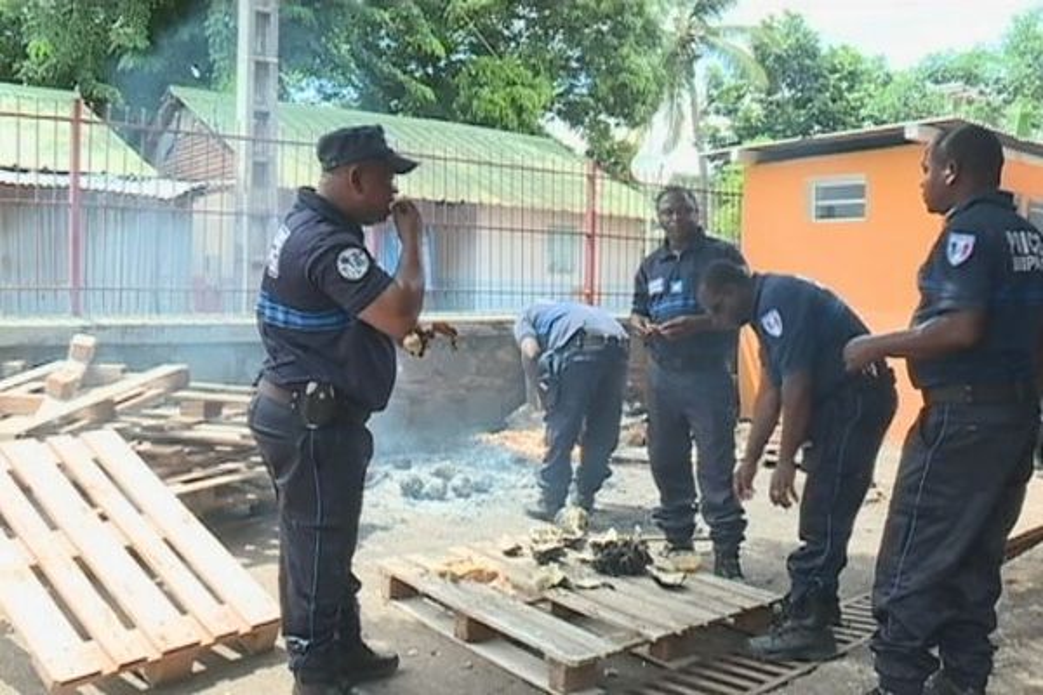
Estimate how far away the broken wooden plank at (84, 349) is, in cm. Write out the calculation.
Edge pixels: (86, 333), (79, 362)
Real span ≈ 18.6 cm
Span in pixels = sqrt((86 - 79)^2 + (362 - 333)^2) = 30 px
Focal length ≈ 1030 px
Distance = focal length * real span / span in pixels = 1030 * 18.6 / 30 = 638.6 cm
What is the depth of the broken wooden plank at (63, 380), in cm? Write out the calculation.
Edge pixels: (45, 380), (83, 380)
Real span ≈ 21.5 cm
Span in pixels = 83 - 45 = 38 px
Distance = focal length * real span / span in pixels = 1030 * 21.5 / 38 = 582.8 cm
